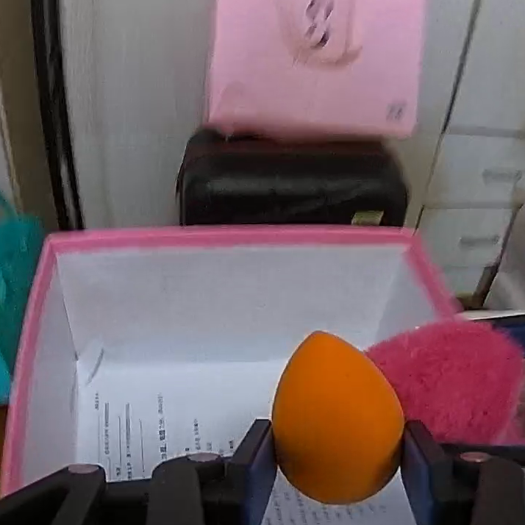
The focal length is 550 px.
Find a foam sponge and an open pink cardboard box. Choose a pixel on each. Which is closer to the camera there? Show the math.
Foam sponge: pixel (337, 418), depth ≈ 13.5 cm
Open pink cardboard box: pixel (34, 323), depth ≈ 22.6 cm
Comparison: 13.5 < 22.6
Closer: foam sponge
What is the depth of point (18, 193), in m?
1.011
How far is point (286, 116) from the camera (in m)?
0.772
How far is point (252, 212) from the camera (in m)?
0.801
